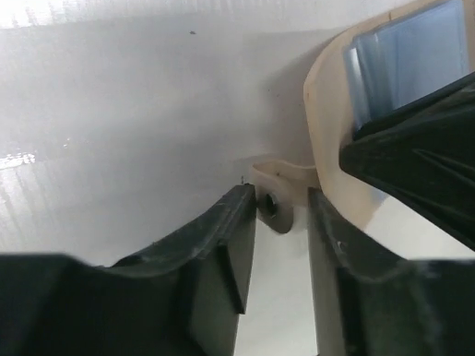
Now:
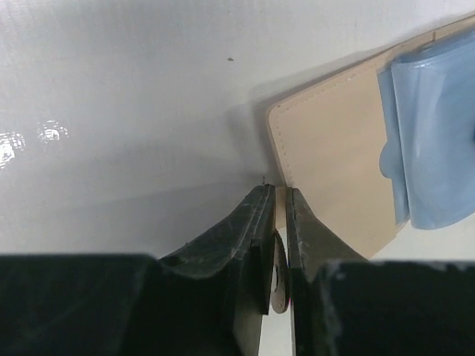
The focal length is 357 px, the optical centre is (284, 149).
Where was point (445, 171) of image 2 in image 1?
hidden
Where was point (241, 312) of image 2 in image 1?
on the gripper
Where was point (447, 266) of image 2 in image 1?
on the gripper
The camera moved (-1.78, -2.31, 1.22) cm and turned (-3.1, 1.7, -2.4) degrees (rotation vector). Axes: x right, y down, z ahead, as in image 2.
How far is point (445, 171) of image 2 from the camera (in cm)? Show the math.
In image 1: hidden, so can't triangulate
Estimated depth ~ 18.9 cm
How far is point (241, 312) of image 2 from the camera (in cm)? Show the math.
In image 1: it moves with the camera, so can't triangulate
Estimated depth ~ 6.8 cm
